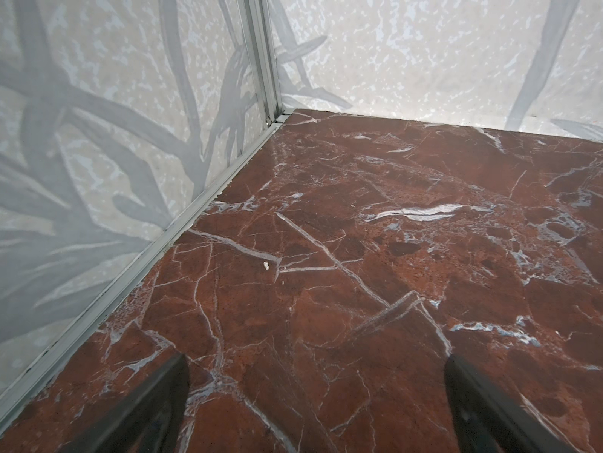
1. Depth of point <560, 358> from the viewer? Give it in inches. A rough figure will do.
6 inches
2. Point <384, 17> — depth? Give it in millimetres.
339 millimetres
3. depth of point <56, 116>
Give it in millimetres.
228 millimetres
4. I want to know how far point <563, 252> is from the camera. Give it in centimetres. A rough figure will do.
20 centimetres
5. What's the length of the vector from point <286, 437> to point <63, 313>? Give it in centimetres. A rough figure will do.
25 centimetres
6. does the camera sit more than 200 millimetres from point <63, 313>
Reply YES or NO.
YES
